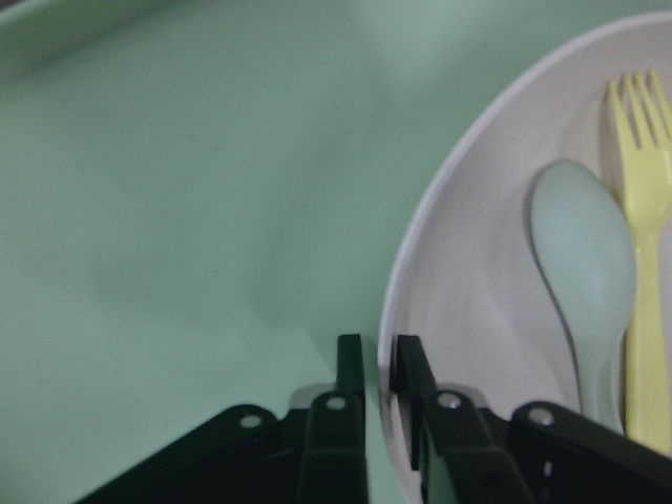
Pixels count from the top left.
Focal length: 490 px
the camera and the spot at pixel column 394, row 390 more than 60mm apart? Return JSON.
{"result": true}
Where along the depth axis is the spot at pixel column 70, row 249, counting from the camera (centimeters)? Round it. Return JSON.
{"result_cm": 13}
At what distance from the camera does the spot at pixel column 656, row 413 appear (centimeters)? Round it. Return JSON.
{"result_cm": 20}
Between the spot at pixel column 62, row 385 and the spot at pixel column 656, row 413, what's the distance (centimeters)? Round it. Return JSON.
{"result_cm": 22}
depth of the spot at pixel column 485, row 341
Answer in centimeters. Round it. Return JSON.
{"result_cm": 18}
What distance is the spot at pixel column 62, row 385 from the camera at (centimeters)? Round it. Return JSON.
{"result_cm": 14}
